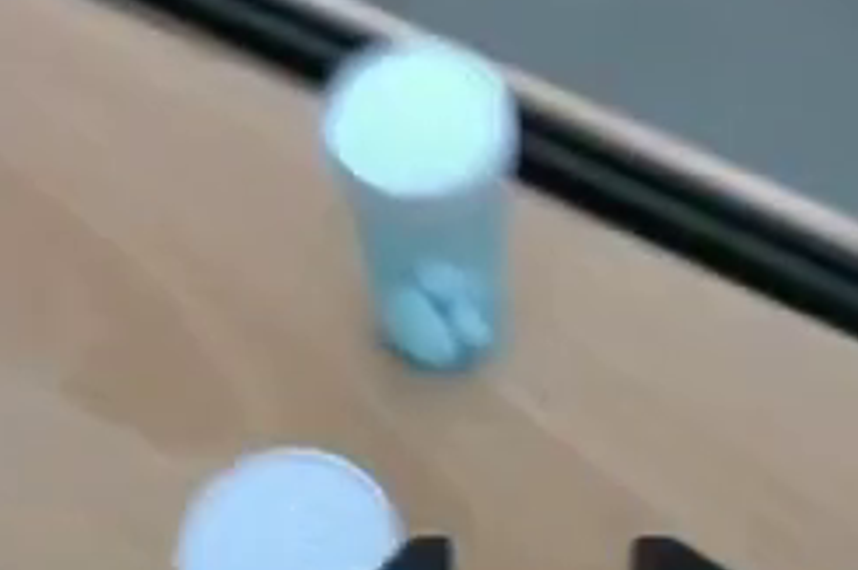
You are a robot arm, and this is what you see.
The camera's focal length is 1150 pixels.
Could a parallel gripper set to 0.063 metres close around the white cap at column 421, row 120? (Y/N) Y
